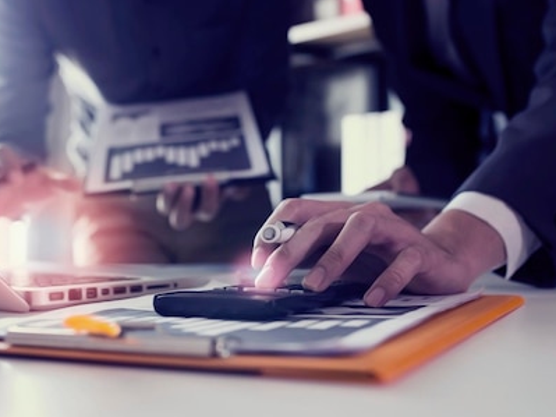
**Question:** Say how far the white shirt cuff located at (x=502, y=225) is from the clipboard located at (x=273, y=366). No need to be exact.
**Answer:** About 374 mm

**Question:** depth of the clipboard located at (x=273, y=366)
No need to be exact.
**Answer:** About 667 mm

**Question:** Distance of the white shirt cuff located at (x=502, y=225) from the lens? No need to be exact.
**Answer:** About 970 mm

